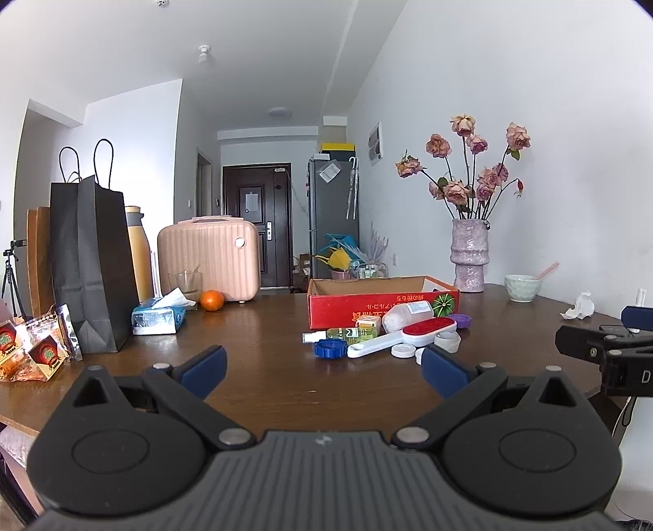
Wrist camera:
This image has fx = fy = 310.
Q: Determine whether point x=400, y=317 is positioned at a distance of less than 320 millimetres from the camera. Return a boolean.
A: False
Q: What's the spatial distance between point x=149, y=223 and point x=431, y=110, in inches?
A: ~106.7 inches
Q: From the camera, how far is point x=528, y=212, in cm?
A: ~85.7 centimetres
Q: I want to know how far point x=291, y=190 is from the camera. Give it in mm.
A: ~5003 millimetres
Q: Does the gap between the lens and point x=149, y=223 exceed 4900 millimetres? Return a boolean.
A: False
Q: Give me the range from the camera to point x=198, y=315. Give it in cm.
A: ~72.4 centimetres
